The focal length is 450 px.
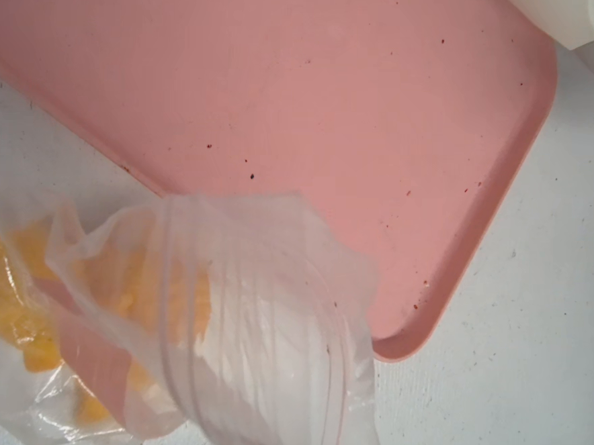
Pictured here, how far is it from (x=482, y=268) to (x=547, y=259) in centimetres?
8.1

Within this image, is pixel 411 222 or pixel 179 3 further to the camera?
pixel 411 222

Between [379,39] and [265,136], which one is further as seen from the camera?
[379,39]

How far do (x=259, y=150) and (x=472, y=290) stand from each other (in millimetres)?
194

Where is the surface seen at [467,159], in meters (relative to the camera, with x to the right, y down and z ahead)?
(0.105, -0.037, 0.293)

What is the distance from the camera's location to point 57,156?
163 millimetres

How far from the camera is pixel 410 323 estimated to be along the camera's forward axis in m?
0.289

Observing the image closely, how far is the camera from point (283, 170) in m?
0.219

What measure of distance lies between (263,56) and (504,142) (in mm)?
187

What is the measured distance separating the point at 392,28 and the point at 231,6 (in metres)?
0.093

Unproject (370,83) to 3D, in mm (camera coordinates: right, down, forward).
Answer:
(38, -68, 239)

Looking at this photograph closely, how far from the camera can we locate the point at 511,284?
0.351 m

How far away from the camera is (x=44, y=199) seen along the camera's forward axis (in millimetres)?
163

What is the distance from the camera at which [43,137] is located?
0.159 m

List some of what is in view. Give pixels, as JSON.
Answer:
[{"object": "clear resealable plastic bag", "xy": [209, 292]}]

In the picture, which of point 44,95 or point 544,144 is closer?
point 44,95

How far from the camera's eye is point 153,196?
0.186 m

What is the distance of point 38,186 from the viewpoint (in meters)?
0.161
